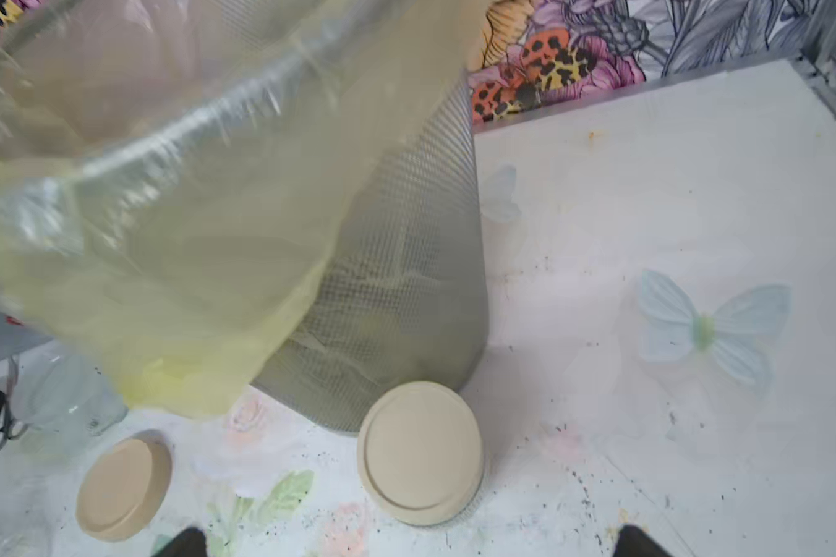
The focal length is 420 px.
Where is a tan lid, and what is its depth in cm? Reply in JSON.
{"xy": [422, 459], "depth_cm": 26.7}
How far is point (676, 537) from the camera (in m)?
0.263
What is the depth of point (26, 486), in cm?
42.5
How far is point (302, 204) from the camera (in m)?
0.144
